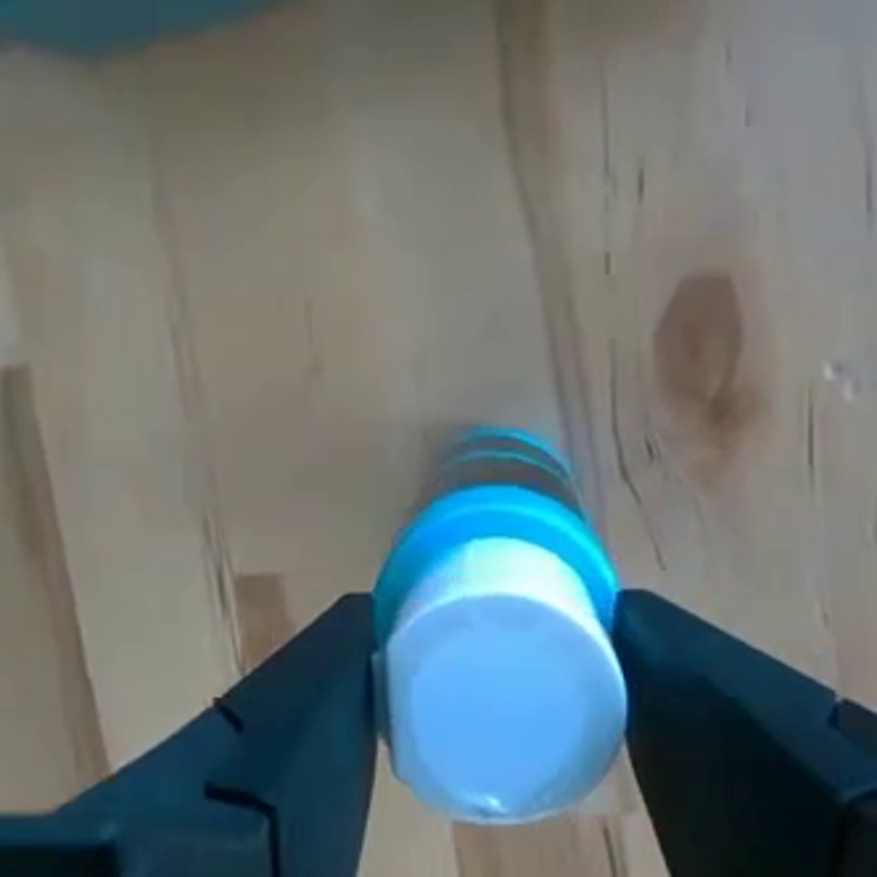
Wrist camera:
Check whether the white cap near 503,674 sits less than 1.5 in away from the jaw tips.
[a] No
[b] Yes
[b]
